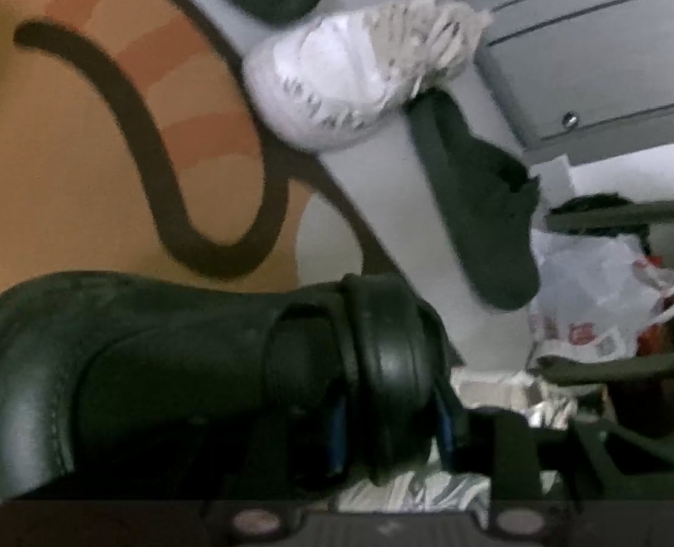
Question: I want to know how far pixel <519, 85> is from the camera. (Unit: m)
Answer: 0.70 metres

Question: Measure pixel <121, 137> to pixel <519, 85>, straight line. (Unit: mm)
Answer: 704 millimetres

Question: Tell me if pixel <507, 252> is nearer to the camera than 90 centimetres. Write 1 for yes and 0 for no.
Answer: 1

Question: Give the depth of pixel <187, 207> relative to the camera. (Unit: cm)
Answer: 25 centimetres

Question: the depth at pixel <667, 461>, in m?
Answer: 0.06 metres

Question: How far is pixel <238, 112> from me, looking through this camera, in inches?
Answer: 11 inches

